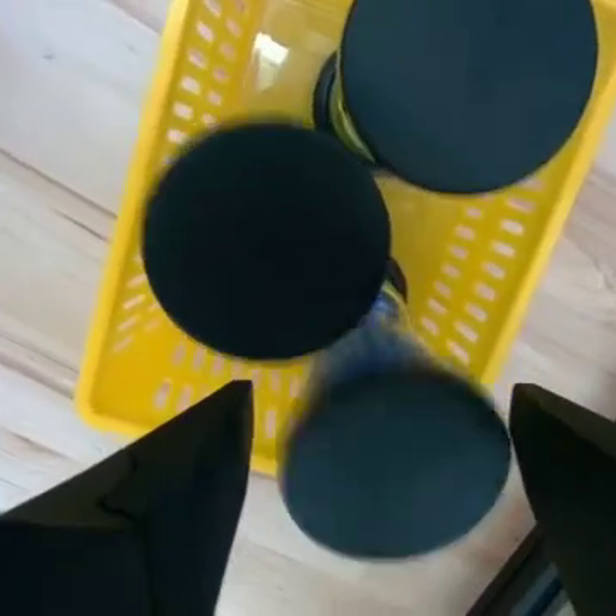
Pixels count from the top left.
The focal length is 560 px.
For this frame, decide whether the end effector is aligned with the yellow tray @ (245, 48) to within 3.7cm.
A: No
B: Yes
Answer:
A: No
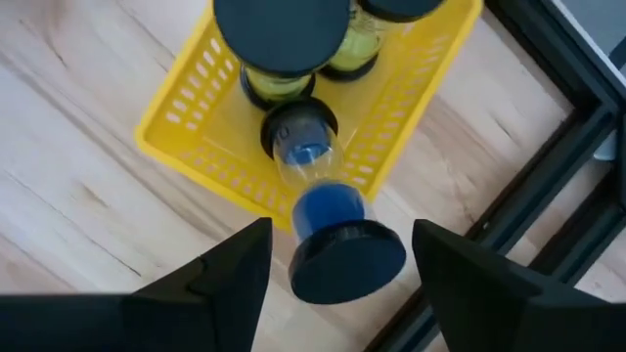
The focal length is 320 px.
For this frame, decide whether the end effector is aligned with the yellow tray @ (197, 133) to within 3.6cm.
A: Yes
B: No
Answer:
B: No
